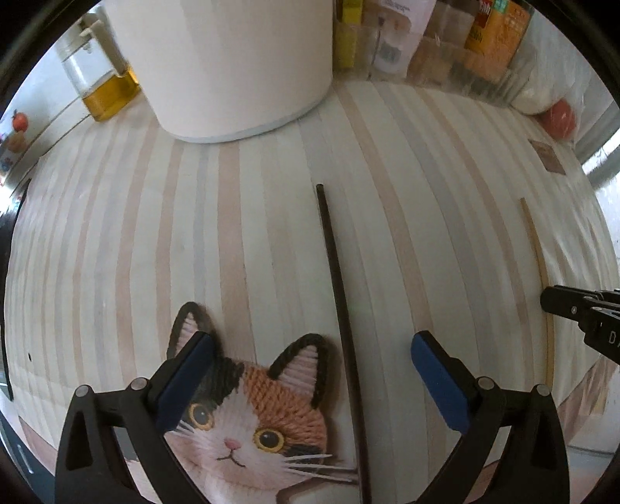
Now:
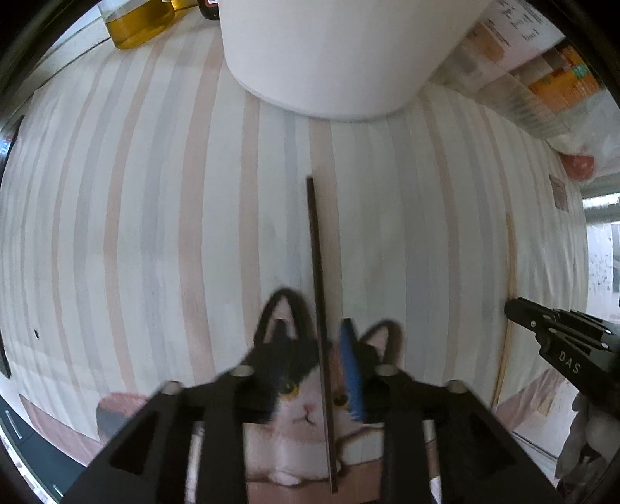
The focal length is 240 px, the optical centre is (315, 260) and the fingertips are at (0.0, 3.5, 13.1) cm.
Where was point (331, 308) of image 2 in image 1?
[241, 323]
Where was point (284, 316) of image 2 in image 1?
[191, 330]
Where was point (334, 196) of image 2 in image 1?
[238, 206]
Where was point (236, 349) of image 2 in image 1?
[153, 361]
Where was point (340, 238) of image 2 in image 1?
[243, 246]
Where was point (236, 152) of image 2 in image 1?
[162, 185]
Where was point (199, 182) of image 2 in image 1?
[135, 215]
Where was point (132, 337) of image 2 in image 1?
[85, 350]
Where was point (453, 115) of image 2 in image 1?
[383, 105]
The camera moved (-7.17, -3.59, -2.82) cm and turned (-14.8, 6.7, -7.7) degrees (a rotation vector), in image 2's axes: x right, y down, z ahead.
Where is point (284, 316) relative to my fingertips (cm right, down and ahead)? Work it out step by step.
In image 1: (191, 330)
Lens distortion: too large to triangulate
Depth ≈ 14.8 cm
Right of the camera = (x − centre x) × depth / focal length = (284 − 315) × 14.8 / 240 = -1.9 cm
Down from the camera = (y − centre y) × depth / focal length = (316 − 260) × 14.8 / 240 = 3.5 cm
From the fingertips = (right, down, depth) − fingertips = (-1.9, 3.5, 14.8) − (0.0, 3.5, 13.1) = (-1.9, 0.0, 1.7) cm
Between the fingers? no
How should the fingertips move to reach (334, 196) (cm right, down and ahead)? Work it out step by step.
In image 1: (238, 206)
Lens distortion: small
With the camera's turn undone = (238, 206) rotated by (14.8, -6.7, 7.7) degrees = (209, 117)
Parallax in x = 209 − 334 = -125 px
Pixels from centre = 209 − 315 = -106 px
Depth = (focal length × move right − pixels from centre × move ahead) / parallax = (240 × (-7.17) − (-106) × (-2.82)) / (-125) = (-1720.8 − 298.92) / (-125) = -2019.72 / (-125) = 16.2 cm
Right of the camera = (x − centre x) × depth / focal length = (334 − 315) × 16.2 / 240 = 1.3 cm
Down from the camera = (y − centre y) × depth / focal length = (196 − 260) × 16.2 / 240 = -4.3 cm
From the fingertips = (right, down, depth) − fingertips = (1.3, -4.3, 16.2) − (0.0, 3.5, 13.1) = (1.3, -7.8, 3.1) cm
Between the fingers? no
